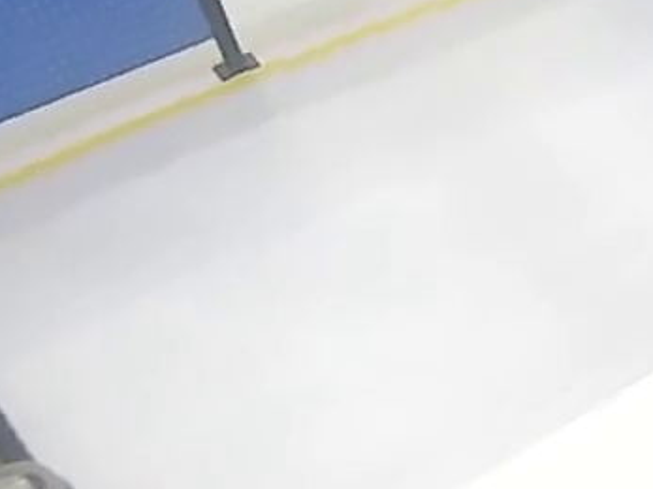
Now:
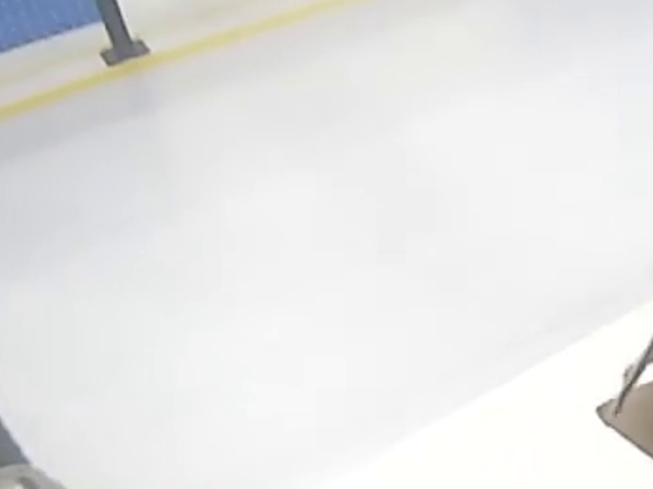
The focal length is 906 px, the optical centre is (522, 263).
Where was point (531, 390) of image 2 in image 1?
[648, 401]
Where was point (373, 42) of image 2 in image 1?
[472, 43]
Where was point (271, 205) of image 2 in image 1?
[381, 210]
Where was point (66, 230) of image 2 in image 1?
[189, 242]
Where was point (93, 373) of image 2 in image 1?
[220, 379]
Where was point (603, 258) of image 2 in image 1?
out of view
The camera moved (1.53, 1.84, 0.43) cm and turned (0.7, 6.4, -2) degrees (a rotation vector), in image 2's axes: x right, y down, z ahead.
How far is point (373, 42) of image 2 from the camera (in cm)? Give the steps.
Match in image 1: (472, 43)
Lens distortion: small
With the camera's turn undone = (472, 43) rotated by (-0.7, -6.4, 2) degrees = (377, 49)
Disparity in y = 49 - 42 = 7 px, too small to triangulate
Depth ≈ 285.0 cm
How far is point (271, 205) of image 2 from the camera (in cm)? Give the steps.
Match in image 1: (381, 210)
Lens distortion: small
With the camera's turn undone = (381, 210) rotated by (-0.7, -6.4, 2) degrees = (277, 213)
Disparity in y = 213 - 205 = 8 px, too small to triangulate
Depth ≈ 219.3 cm
